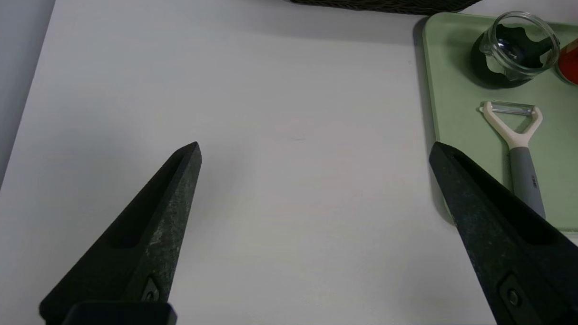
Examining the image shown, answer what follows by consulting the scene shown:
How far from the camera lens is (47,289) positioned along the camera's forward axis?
0.857 ft

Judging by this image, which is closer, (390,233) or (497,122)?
(390,233)

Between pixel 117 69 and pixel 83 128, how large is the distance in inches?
2.88

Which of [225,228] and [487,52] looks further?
[487,52]

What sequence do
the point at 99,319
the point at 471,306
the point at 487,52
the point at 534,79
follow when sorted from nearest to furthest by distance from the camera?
the point at 99,319
the point at 471,306
the point at 487,52
the point at 534,79

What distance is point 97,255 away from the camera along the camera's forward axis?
7.5 centimetres

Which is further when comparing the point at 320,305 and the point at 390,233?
the point at 390,233

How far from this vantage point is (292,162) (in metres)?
0.316

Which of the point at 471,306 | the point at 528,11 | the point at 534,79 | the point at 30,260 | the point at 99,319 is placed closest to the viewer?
the point at 99,319

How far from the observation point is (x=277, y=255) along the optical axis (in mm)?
289

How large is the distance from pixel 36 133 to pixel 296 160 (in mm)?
258

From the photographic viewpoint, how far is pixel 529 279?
0.070m

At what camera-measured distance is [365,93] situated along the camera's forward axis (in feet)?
1.143

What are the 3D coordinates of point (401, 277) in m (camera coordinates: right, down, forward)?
(0.108, 0.110, 0.294)

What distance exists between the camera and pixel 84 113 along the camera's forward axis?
31.0cm

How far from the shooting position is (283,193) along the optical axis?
0.306m

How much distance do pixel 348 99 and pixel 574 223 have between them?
27.5cm

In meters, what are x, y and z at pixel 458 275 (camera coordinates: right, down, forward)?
(0.167, 0.111, 0.300)

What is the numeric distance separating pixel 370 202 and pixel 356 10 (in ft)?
0.791

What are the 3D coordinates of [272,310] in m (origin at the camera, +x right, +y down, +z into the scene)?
(-0.015, 0.133, 0.275)

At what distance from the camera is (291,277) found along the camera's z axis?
0.934 ft

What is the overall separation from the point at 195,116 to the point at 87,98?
0.113 meters

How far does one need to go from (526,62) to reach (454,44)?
0.269 ft
